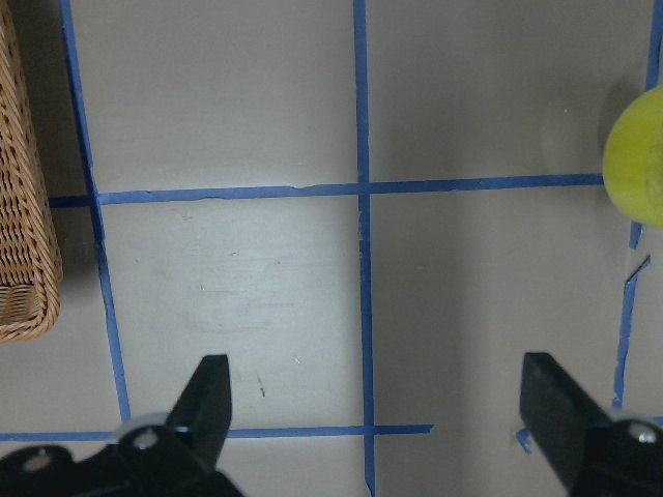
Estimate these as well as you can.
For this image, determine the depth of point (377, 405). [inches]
18.3 in

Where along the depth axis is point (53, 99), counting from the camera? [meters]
0.404 m

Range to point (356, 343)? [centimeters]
45.2 cm

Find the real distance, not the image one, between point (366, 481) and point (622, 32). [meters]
0.465 m

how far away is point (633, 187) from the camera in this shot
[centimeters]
35.7 cm

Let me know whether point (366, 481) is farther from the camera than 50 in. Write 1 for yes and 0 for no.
0

